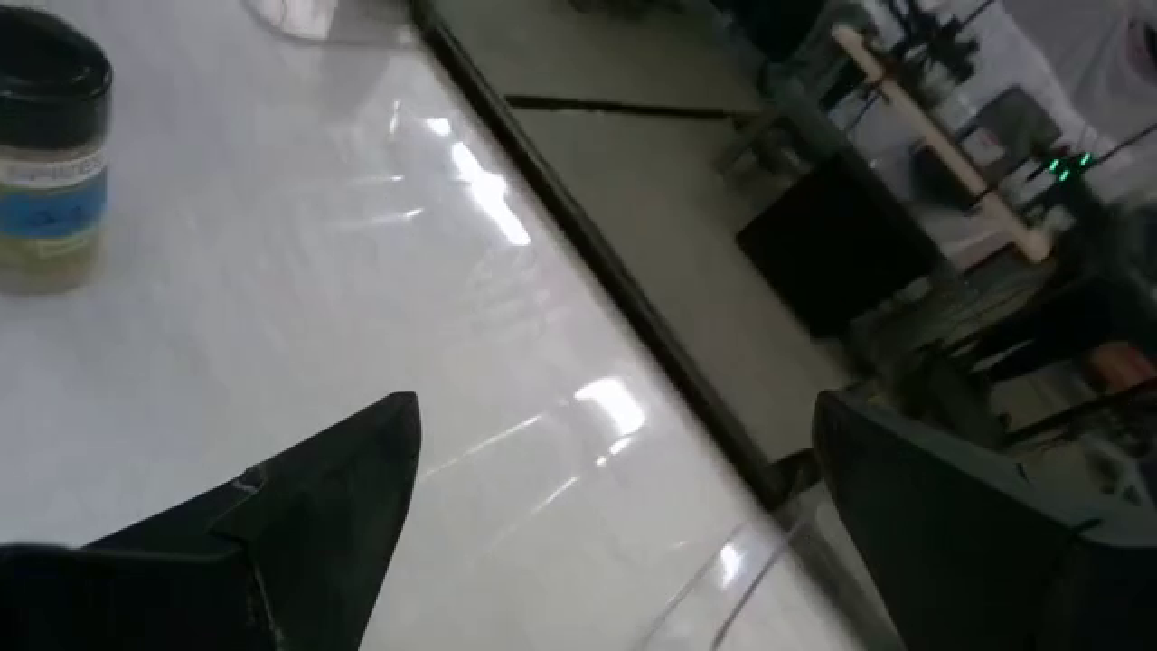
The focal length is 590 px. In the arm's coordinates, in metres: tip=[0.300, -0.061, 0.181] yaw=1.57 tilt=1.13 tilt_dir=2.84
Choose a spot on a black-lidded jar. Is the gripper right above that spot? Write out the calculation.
Black-lidded jar: pixel (55, 64)
Going straight down, the gripper lands at: (343, 631)
Gap right in the picture ≈ -0.153 m
Gap up in the picture ≈ 0.131 m
Picture right, in the arm's axes = (cos(yaw), sin(yaw)) = (cos(1.57), sin(1.57)) = (0.001, 1.000)
Picture up, in the arm's axes = (-sin(yaw), cos(yaw)) = (-1.000, 0.001)
Move = gap right · picture right + gap up · picture up = -0.153 · (0.001, 1.000) + 0.131 · (-1.000, 0.001) = (-0.131, -0.153) m
New position = tip + move = (0.300, -0.061) + (-0.131, -0.153) = (0.169, -0.214) m
Distance to move = √((-0.131)² + (-0.153)²) = 0.201 m
Lined up (within 0.02 m)? 0.201 ≥ 0.02, so no
